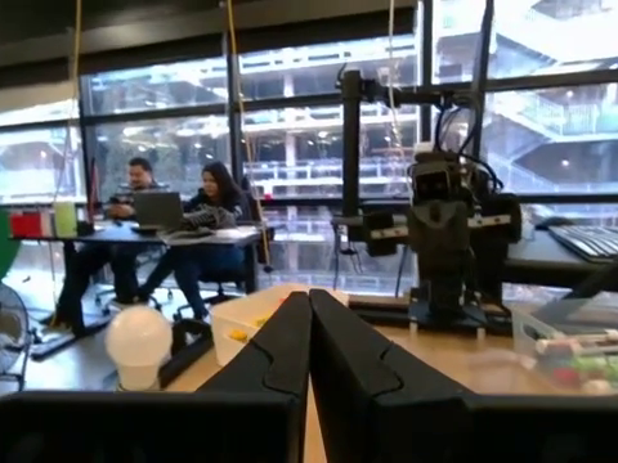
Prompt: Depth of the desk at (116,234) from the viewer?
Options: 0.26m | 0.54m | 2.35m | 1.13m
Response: 2.35m

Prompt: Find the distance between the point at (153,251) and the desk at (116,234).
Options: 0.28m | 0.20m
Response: 0.28m

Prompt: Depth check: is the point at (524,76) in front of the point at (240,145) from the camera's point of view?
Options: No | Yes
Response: Yes

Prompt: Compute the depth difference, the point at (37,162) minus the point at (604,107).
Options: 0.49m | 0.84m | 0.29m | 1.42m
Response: 0.84m

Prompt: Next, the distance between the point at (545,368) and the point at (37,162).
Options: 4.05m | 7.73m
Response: 4.05m

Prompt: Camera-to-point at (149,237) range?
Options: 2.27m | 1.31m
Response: 2.27m

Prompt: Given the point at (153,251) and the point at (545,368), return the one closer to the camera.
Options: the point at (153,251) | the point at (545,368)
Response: the point at (545,368)

